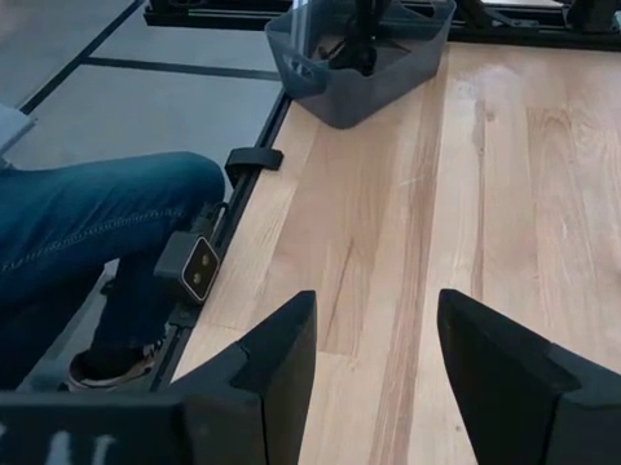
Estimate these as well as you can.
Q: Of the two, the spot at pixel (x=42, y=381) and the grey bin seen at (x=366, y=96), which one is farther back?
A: spot at pixel (x=42, y=381)
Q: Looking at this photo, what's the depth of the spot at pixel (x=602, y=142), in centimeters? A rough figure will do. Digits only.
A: 42
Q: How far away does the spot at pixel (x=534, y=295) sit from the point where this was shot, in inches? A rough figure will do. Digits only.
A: 13
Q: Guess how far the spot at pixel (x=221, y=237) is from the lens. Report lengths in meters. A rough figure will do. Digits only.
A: 0.41
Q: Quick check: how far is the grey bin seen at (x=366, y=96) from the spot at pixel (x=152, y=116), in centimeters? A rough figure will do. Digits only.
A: 169
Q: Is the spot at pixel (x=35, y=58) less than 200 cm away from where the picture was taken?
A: No.
